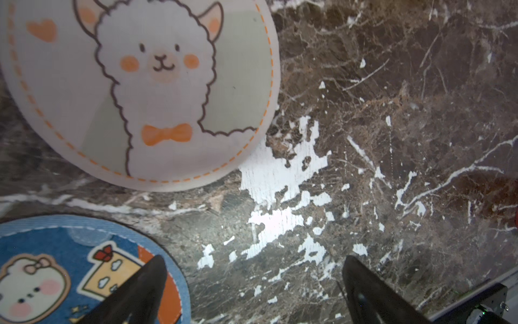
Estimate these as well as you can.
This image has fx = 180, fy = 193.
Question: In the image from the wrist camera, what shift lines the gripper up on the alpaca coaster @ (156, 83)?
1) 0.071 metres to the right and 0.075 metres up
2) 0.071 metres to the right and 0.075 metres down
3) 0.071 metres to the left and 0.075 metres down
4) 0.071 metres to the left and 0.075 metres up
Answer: 4

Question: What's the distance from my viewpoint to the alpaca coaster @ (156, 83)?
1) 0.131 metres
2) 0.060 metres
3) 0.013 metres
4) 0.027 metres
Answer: 1

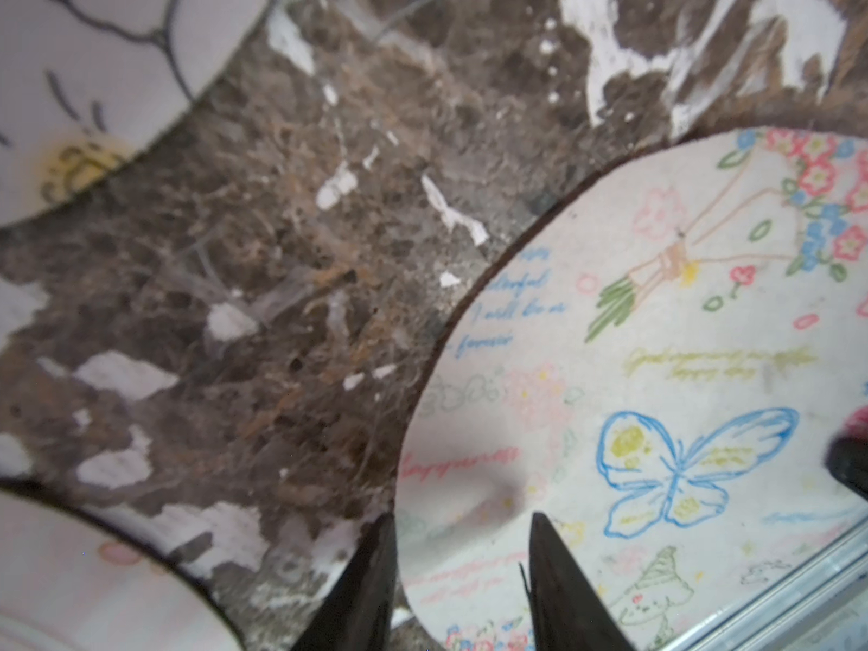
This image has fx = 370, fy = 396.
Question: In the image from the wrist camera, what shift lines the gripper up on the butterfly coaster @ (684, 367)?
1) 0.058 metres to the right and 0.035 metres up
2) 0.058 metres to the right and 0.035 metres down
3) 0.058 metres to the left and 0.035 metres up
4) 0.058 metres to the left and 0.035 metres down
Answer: 1

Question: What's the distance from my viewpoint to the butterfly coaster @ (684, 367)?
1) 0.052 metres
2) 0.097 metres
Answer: 2

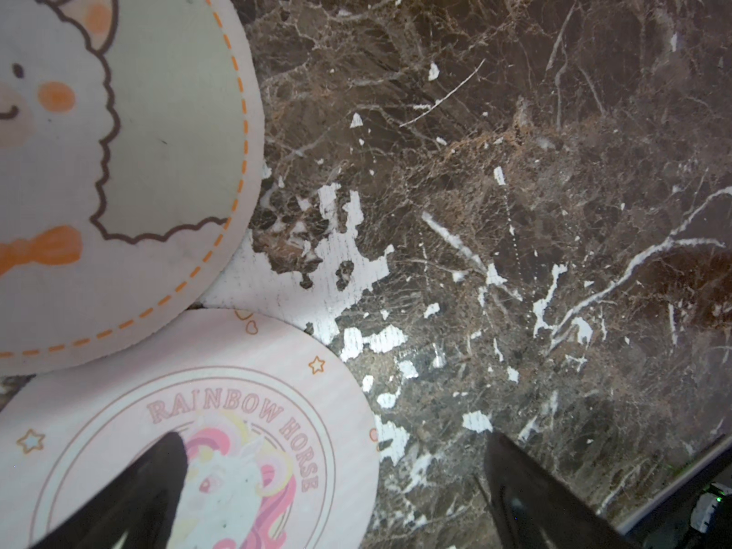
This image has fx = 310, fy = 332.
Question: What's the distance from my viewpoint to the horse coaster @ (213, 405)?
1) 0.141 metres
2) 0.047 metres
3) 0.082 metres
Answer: 1

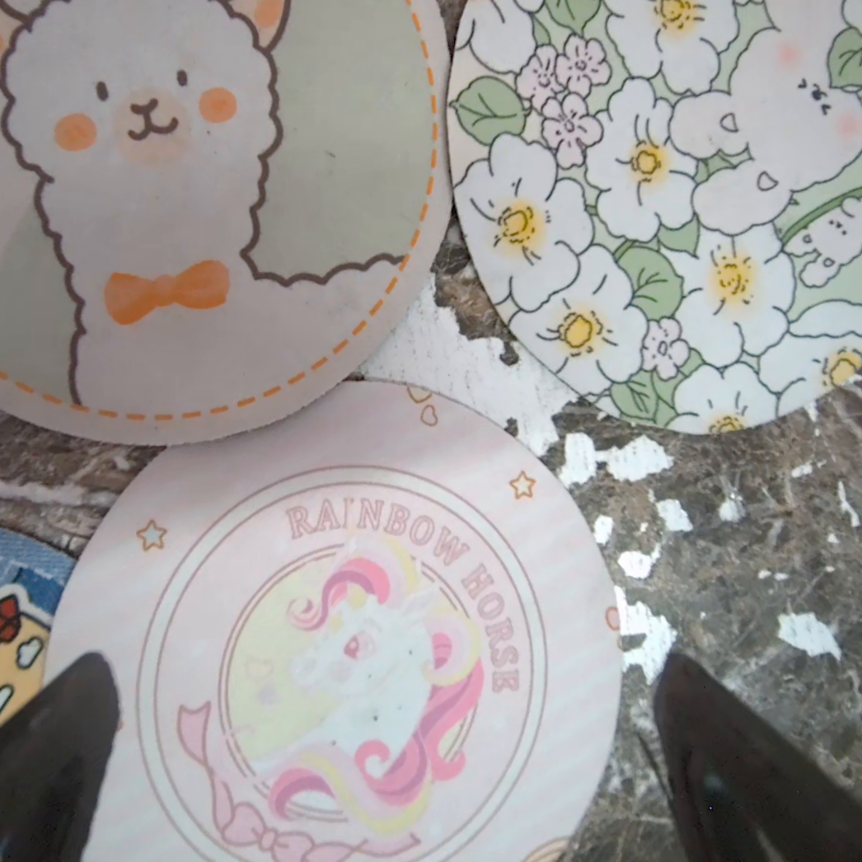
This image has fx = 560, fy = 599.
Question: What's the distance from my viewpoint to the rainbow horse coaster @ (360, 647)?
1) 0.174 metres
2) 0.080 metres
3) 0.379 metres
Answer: 1

